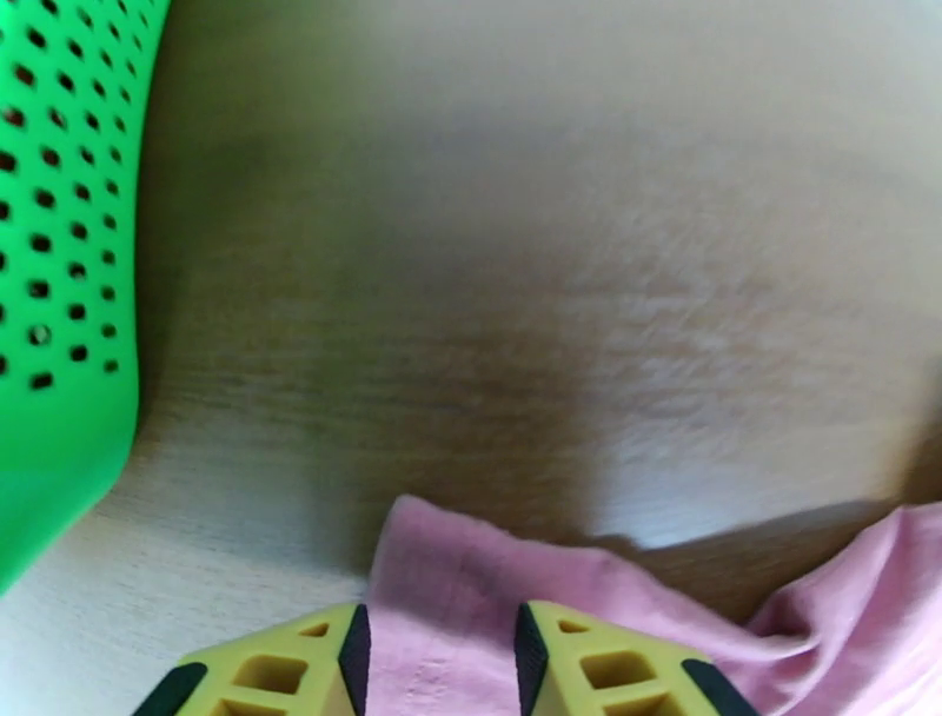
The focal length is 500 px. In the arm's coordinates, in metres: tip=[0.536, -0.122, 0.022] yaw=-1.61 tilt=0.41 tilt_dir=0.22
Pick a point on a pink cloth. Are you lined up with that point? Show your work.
Pink cloth: pixel (449, 583)
Going straight down, the gripper lands at: (464, 595)
Error right in the picture ≈ -0.003 m
Error up in the picture ≈ 0.003 m
Picture right, in the arm's axes = (cos(yaw), sin(yaw)) = (cos(-1.61), sin(-1.61)) = (-0.039, -0.999)
Picture up, in the arm's axes = (-sin(yaw), cos(yaw)) = (0.999, -0.039)
Move = error right · picture right + error up · picture up = -0.003 · (-0.039, -0.999) + 0.003 · (0.999, -0.039) = (0.003, 0.003) m
New position = tip + move = (0.536, -0.122) + (0.003, 0.003) = (0.539, -0.119) m
Distance to move = √(0.003² + 0.003²) = 0.004 m
Lined up (within 0.02 m)? 0.004 < 0.02, so yes
